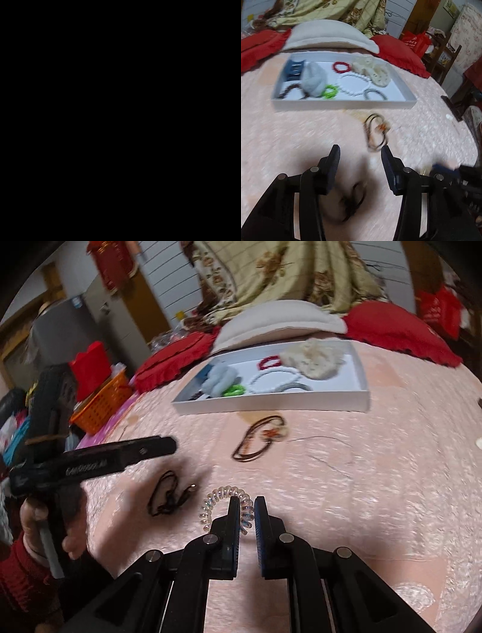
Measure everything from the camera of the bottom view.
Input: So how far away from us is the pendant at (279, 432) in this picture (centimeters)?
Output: 23.0 centimeters from the camera.
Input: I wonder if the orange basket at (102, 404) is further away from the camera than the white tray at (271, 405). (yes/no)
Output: Yes.
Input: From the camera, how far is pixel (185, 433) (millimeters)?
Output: About 304 millimeters from the camera.
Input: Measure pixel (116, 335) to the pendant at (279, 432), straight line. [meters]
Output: They're about 2.027 meters apart.
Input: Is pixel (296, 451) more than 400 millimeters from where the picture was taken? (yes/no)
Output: No.
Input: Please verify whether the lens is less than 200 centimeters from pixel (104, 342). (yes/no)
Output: Yes.
